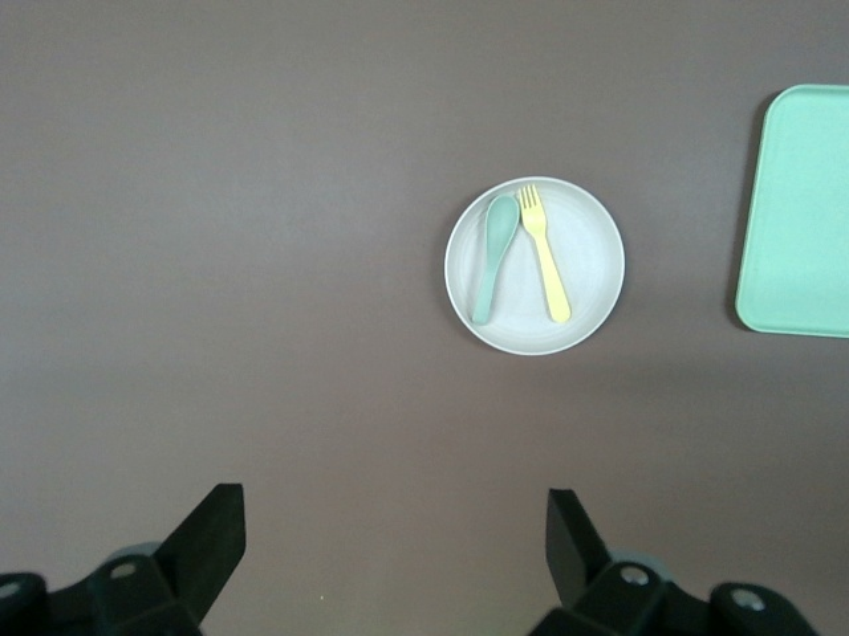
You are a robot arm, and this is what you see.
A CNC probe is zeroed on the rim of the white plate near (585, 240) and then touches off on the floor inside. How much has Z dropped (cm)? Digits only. 1.7
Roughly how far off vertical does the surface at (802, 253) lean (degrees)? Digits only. 85
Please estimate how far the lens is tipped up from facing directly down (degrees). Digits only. 9
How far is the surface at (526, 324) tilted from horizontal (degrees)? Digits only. 10
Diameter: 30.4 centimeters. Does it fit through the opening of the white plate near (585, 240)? no
